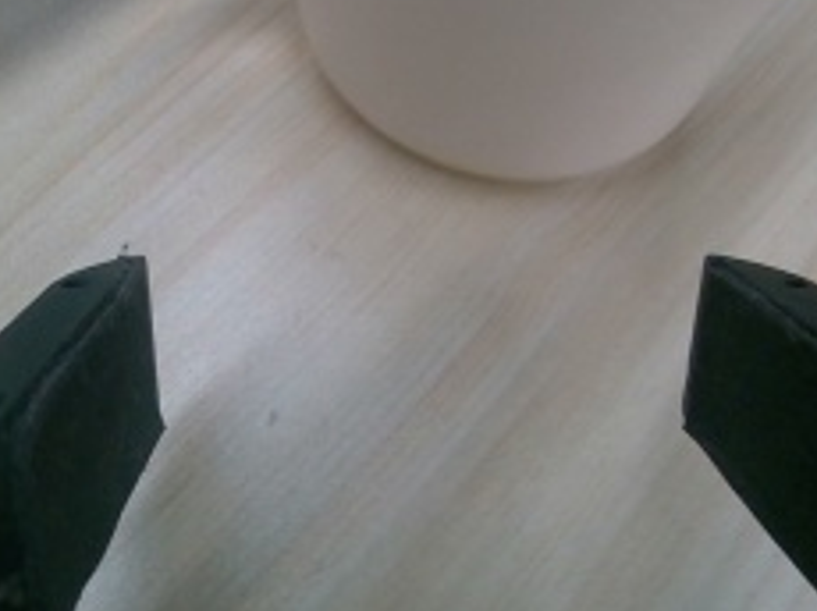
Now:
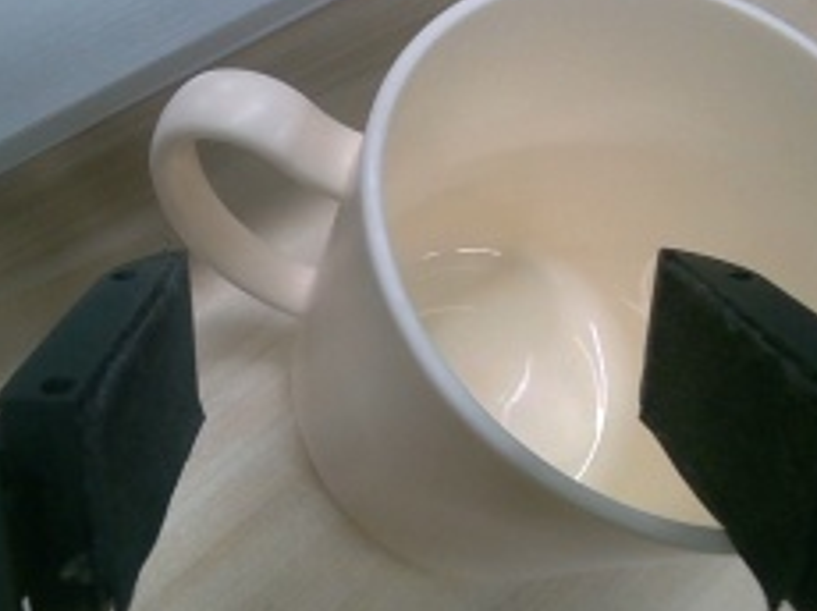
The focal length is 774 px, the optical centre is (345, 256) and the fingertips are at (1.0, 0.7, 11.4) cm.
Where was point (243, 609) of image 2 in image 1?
[285, 253]
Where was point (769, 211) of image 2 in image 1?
out of view
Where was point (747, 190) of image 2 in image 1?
out of view
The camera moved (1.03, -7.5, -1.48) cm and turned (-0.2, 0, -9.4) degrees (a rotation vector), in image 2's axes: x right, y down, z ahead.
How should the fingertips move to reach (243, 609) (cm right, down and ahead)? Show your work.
In image 1: (285, 253)
Lens distortion: small
With the camera's turn undone = (285, 253) rotated by (0.2, 0, 9.4) degrees = (287, 241)
Disparity in y = 241 − 609 = -368 px
Pixels from centre = 241 − 256 = -15 px
Depth = (focal length × move down − pixels from centre × move ahead) / disparity = (774 × (-7.5) − (-15) × (-1.48)) / (-368) = (-5805 − 22.2) / (-368) = -5827.2 / (-368) = 15.8 cm
Right of the camera = (x − centre x) × depth / focal length = (243 − 345) × 15.8 / 774 = -2.1 cm
Down from the camera = (y − centre y) × depth / focal length = (609 − 256) × 15.8 / 774 = 7.2 cm
Offset = (right, down, depth) − fingertips = (-2.1, 7.2, 15.8) − (1.0, 0.7, 11.4) = (-3.1, 6.5, 4.4) cm
Between the fingers? no
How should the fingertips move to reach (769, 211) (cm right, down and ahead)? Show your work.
In image 1: out of view, so can't triangulate
Depth ≈ 13.9 cm
Right of the camera = (x − centre x) × depth / focal length = (769 − 345) × 13.9 / 774 = 7.6 cm
Down from the camera = (y − centre y) × depth / focal length = (211 − 256) × 13.9 / 774 = -0.8 cm
Offset = (right, down, depth) − fingertips = (7.6, -0.8, 13.9) − (1.0, 0.7, 11.4) = (6.6, -1.5, 2.5) cm
Between the fingers? no
